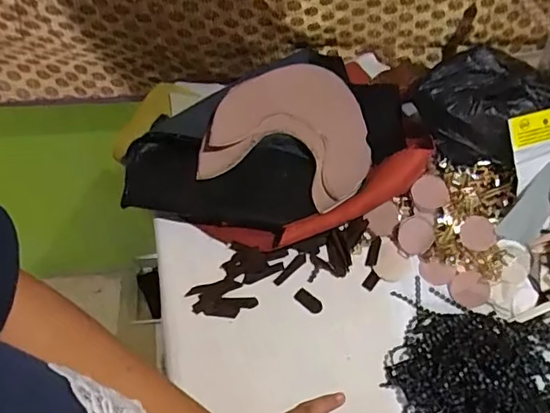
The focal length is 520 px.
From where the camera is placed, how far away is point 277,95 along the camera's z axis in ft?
1.799

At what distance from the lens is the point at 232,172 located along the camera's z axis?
51.5cm

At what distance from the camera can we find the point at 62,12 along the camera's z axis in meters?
0.542

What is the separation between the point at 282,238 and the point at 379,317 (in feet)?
0.378

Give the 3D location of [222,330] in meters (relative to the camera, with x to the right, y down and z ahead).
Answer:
(-0.048, 0.114, 0.475)

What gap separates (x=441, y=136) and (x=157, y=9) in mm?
322

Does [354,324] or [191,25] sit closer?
[354,324]

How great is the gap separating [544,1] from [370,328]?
0.421m

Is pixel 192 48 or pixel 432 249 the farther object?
pixel 192 48

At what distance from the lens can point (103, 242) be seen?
3.465 ft

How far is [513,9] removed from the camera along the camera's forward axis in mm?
593

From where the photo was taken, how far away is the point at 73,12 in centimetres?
54.4

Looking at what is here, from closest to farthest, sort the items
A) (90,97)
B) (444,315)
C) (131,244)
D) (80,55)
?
(444,315) → (80,55) → (90,97) → (131,244)

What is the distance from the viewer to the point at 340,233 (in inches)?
20.17

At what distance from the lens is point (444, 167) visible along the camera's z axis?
0.531m

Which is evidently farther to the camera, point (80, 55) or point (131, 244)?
point (131, 244)

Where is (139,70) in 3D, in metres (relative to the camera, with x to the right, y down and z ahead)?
(-0.172, -0.173, 0.659)

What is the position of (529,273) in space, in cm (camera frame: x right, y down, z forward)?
(24.0, 6.4, 49.1)

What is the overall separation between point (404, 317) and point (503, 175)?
0.179 meters

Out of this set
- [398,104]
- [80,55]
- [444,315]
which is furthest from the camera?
[80,55]

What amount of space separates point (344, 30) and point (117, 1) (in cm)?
25.6

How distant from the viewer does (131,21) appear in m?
0.561

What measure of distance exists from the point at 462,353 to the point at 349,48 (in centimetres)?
38.2
